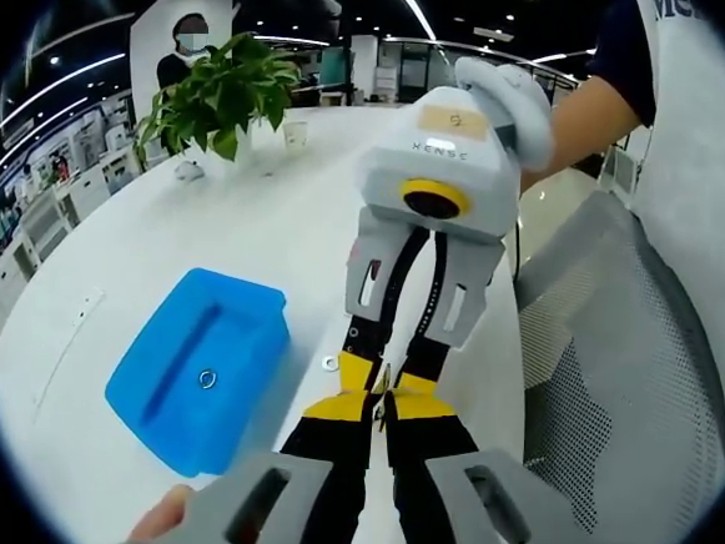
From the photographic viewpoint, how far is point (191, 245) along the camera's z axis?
1.178 feet

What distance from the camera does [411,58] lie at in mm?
4647

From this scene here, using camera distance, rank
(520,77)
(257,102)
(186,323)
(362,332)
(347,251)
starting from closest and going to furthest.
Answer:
(520,77) → (362,332) → (186,323) → (347,251) → (257,102)

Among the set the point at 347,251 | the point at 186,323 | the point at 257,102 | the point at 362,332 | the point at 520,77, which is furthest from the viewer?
the point at 257,102

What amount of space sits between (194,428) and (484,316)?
0.307m

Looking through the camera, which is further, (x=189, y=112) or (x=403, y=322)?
(x=189, y=112)

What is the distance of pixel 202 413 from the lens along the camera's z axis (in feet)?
0.575

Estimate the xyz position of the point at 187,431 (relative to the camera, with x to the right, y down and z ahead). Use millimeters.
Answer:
(-154, 136, 160)

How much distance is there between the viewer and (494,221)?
0.329 ft

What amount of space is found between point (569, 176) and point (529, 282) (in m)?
4.713

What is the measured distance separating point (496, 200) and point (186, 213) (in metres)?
0.543

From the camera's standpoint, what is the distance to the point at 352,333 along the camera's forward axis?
0.150 meters

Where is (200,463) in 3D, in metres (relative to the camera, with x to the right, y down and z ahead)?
(-0.108, 0.123, 0.112)

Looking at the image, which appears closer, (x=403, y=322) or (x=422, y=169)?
(x=422, y=169)

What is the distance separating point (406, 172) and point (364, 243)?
6.9 centimetres

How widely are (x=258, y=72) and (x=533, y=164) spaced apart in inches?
21.74

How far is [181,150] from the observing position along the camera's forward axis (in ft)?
1.631

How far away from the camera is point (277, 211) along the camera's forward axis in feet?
1.385

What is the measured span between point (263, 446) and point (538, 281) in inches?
13.42

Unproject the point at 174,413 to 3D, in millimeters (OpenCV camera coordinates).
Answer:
(-174, 128, 169)

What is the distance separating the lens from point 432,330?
0.137 meters

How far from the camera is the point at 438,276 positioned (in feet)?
0.473

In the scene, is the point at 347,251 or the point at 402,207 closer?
the point at 402,207
